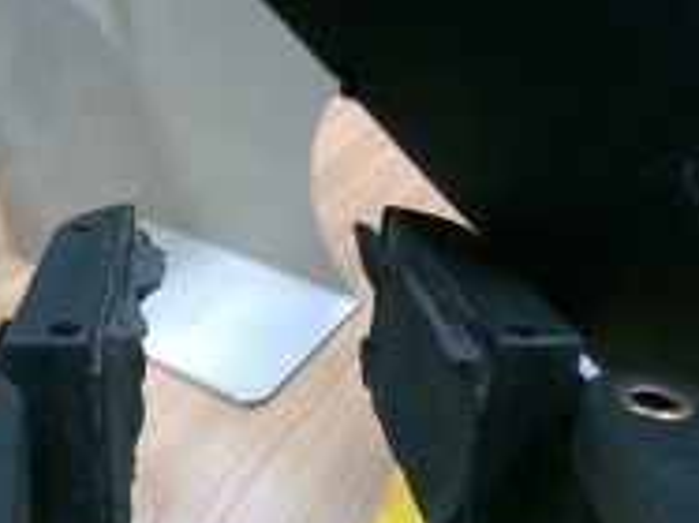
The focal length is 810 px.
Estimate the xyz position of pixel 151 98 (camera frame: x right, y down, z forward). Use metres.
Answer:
(-0.094, -0.077, 0.376)

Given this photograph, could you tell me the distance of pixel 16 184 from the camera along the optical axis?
0.326m

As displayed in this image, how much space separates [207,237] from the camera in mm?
405

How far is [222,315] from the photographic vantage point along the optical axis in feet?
1.186

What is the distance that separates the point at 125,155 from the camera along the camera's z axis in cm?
28.1

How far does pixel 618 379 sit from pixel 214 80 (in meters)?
0.298

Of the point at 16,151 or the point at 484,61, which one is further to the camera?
the point at 16,151

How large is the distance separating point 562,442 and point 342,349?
26.8cm

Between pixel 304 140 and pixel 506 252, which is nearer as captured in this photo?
pixel 506 252

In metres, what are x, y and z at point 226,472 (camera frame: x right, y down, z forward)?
(-0.045, 0.077, 0.289)

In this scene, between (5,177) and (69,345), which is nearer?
(69,345)

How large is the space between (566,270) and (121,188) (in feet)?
0.729

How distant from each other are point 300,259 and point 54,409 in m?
0.305

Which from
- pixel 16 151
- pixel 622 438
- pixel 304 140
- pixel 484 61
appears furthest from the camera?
pixel 304 140

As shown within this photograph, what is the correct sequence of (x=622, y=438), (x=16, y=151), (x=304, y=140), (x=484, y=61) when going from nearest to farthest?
1. (x=622, y=438)
2. (x=484, y=61)
3. (x=16, y=151)
4. (x=304, y=140)

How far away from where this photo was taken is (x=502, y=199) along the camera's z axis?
101 millimetres

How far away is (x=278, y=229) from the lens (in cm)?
37.8

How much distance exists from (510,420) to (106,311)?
4.3 centimetres

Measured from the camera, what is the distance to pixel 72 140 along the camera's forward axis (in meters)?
0.294

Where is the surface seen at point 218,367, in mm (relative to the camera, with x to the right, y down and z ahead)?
(-55, 44, 333)

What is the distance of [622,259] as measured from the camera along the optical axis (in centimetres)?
10.5

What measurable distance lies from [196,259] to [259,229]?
0.038 m

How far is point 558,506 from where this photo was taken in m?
0.085
